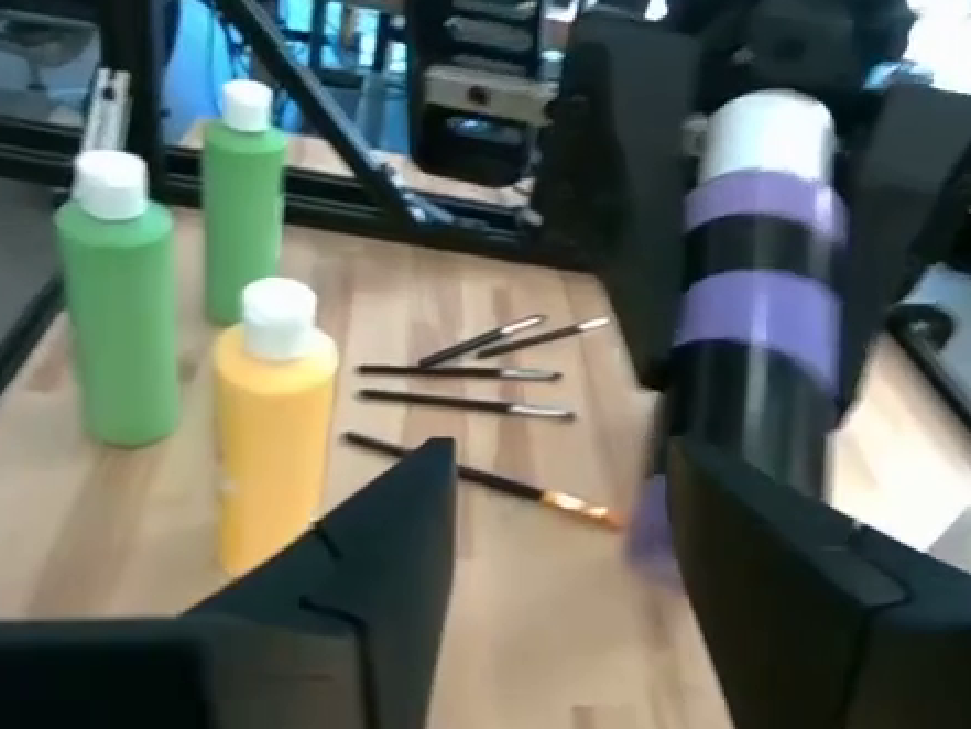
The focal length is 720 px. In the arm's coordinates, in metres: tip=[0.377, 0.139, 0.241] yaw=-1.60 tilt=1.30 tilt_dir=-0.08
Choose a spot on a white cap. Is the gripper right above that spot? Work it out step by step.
White cap: pixel (108, 190)
Where the gripper would land: below the picture
Error right in the picture ≈ -0.179 m
Error up in the picture ≈ 0.224 m
Picture right, in the arm's axes = (cos(yaw), sin(yaw)) = (cos(-1.60), sin(-1.60)) = (-0.029, -1.000)
Picture up, in the arm's axes = (-sin(yaw), cos(yaw)) = (1.000, -0.029)
Move = error right · picture right + error up · picture up = -0.179 · (-0.029, -1.000) + 0.224 · (1.000, -0.029) = (0.229, 0.173) m
New position = tip + move = (0.377, 0.139) + (0.229, 0.173) = (0.606, 0.312) m
Length of the move = √(0.229² + 0.173²) = 0.287 m
Lined up (within 0.02 m)? 0.287 ≥ 0.02, so no
